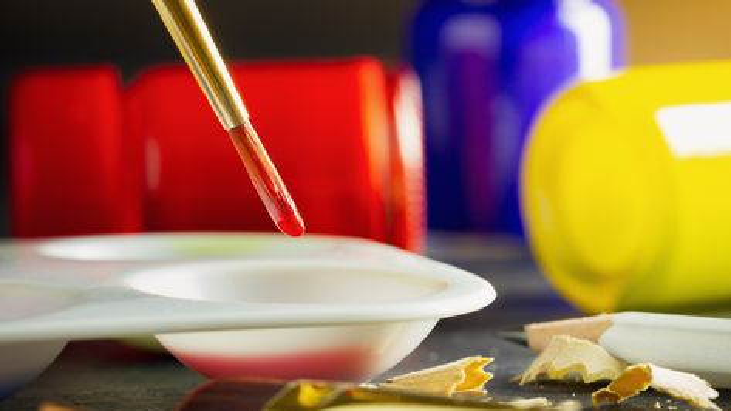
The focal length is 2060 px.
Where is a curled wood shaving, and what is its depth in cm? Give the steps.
Position in the image: (659, 383)
Opposite edges: (592, 393), (717, 393)
Size in the image = 717 - 592 = 125 px
Real size ~ 1.7 cm
Distance from the camera = focal length * real size / size in the image = 2060 * 1.7 / 125 = 28.0 cm
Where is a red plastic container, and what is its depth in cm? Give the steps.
Position in the image: (200, 164)
Opposite edges: (11, 152), (419, 149)
Size in the image = sqrt((419 - 11)**2 + (152 - 149)**2) = 408 px
Real size ~ 7.4 cm
Distance from the camera = focal length * real size / size in the image = 2060 * 7.4 / 408 = 37.4 cm
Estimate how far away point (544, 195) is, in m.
0.358
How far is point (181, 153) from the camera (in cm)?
37.3
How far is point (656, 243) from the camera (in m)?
0.334
